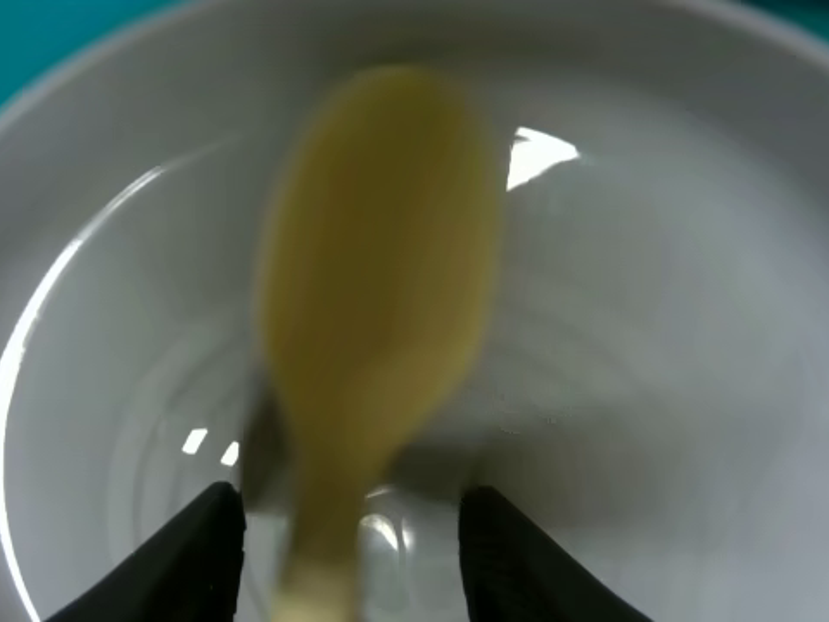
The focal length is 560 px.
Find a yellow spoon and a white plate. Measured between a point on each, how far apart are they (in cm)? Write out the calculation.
Yellow spoon: at (382, 235), depth ≈ 8.7 cm
White plate: at (674, 413), depth ≈ 9.4 cm
Difference across the image ≈ 5.8 cm
Depth difference = 9.4 - 8.7 = 0.7 cm
Distance = sqrt(difference across the image^2 + depth difference^2) = sqrt(5.8^2 + 0.7^2) = 5.8 cm
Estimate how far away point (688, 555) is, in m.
0.099
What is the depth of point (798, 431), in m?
0.092
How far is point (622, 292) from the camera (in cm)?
9.0
